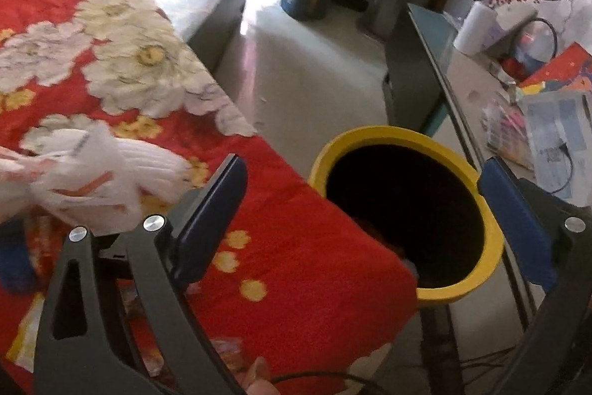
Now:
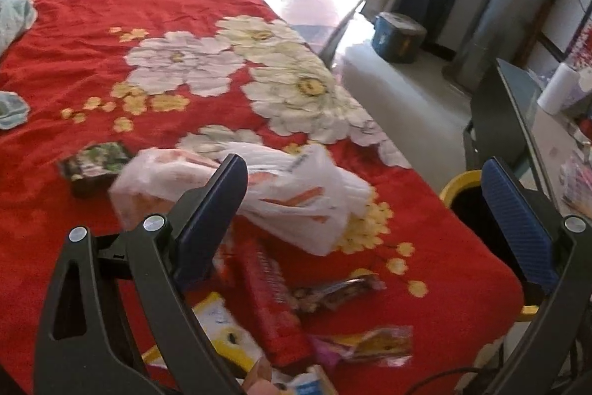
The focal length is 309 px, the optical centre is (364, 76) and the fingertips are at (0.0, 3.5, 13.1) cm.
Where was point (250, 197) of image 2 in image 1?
[38, 188]
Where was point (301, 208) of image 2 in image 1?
[89, 197]
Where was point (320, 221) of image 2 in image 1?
[120, 210]
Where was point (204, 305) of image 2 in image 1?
[34, 307]
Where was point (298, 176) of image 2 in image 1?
[82, 160]
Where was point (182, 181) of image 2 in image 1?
out of view
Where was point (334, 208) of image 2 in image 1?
[123, 194]
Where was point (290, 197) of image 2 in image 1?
[81, 186]
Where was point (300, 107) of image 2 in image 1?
[135, 80]
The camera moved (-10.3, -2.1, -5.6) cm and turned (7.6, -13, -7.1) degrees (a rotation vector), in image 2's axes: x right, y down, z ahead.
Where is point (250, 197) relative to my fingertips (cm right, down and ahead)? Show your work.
Same point in image 1: (38, 188)
Lens distortion: too large to triangulate
Estimated depth ≈ 18.4 cm
Right of the camera ≈ -7.6 cm
Down from the camera ≈ 8.1 cm
From the fingertips = (right, down, depth) - fingertips = (-7.6, 8.1, 18.4) - (0.0, 3.5, 13.1) = (-7.6, 4.6, 5.3) cm
Would the fingertips close on that exact spot? no
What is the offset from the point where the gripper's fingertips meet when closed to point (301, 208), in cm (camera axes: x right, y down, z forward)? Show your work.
Same point in image 1: (89, 197)
Lens distortion: too large to triangulate
Estimated depth ≈ 19.5 cm
Right of the camera ≈ -4.3 cm
Down from the camera ≈ 9.1 cm
From the fingertips = (right, down, depth) - fingertips = (-4.3, 9.1, 19.5) - (0.0, 3.5, 13.1) = (-4.3, 5.6, 6.4) cm
Would the fingertips close on that exact spot? no
